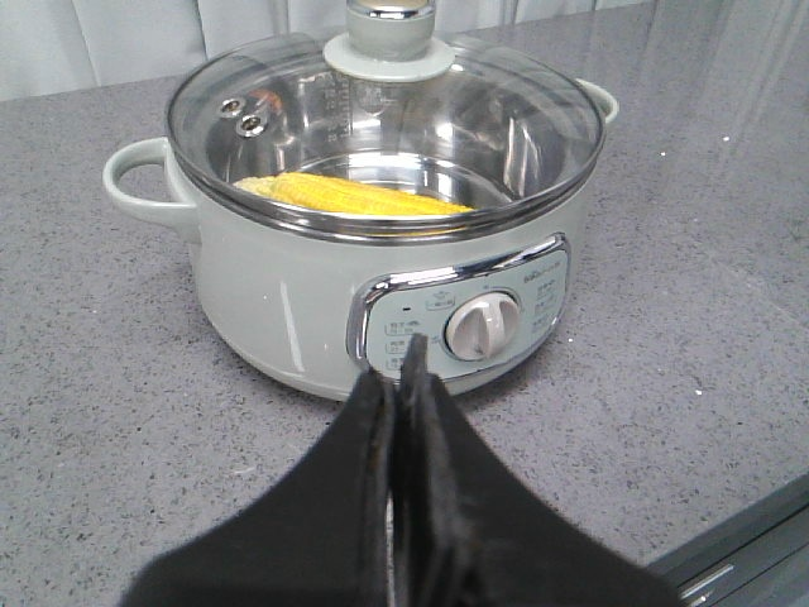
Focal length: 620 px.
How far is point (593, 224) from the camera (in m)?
0.50
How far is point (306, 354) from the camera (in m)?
0.32
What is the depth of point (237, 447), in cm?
33.9
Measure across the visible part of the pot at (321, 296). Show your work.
Real span ≈ 23.8 cm
Edges: (171, 99), (565, 297)
Apparent span = √((565 − 171)² + (297 − 99)²) = 441 px
